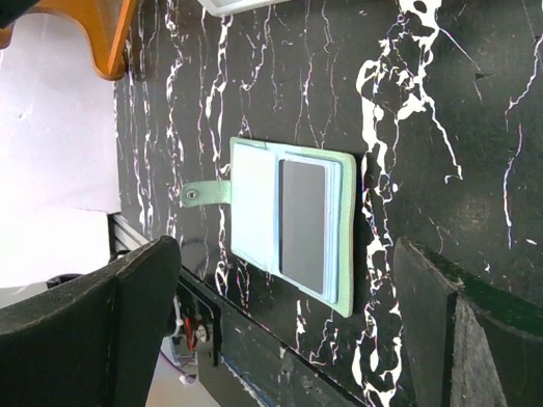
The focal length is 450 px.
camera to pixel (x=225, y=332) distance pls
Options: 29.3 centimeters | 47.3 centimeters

47.3 centimeters

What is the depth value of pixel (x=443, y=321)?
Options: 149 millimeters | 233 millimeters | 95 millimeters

95 millimeters

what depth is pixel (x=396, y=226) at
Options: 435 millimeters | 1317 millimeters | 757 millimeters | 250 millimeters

250 millimeters

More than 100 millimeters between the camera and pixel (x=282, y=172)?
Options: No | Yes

Yes

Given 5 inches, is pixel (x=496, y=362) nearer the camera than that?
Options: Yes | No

Yes

